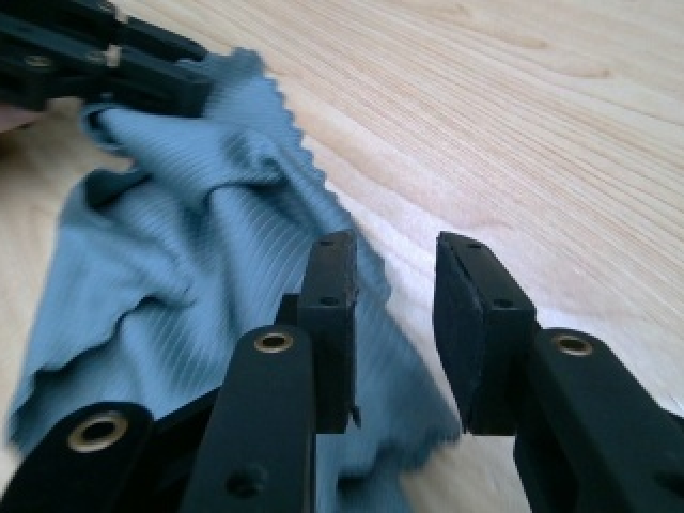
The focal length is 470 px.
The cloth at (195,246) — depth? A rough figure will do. About 18 cm
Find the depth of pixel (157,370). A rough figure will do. About 14 cm
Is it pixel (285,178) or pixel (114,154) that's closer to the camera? Pixel (285,178)
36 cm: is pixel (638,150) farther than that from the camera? No
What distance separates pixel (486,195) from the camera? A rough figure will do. About 18 cm
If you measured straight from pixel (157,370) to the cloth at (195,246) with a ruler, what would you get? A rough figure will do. About 5 cm
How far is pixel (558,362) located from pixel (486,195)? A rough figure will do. About 12 cm
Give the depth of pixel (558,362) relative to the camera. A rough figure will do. About 6 cm
